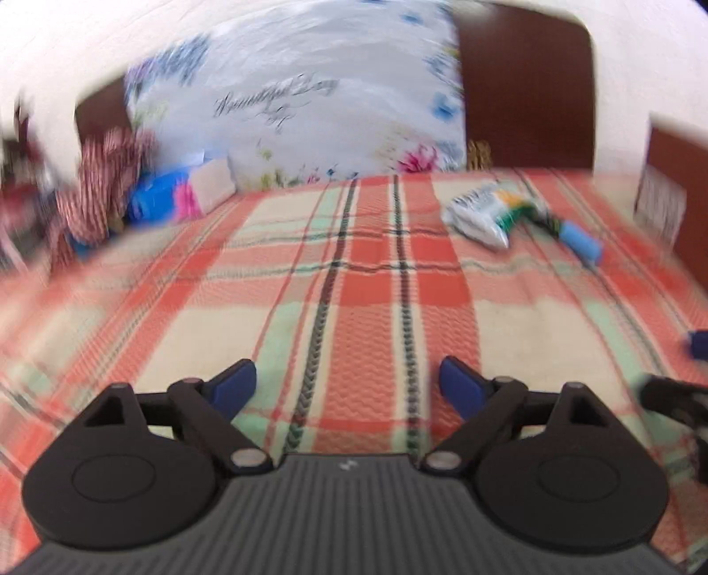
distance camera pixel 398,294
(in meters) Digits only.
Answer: 0.201
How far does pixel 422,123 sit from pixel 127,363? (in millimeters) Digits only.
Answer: 397
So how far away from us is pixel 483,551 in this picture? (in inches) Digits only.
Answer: 1.4
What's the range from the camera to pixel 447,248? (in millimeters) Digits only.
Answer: 236
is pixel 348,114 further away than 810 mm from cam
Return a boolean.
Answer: false
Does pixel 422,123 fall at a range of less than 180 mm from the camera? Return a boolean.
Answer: false
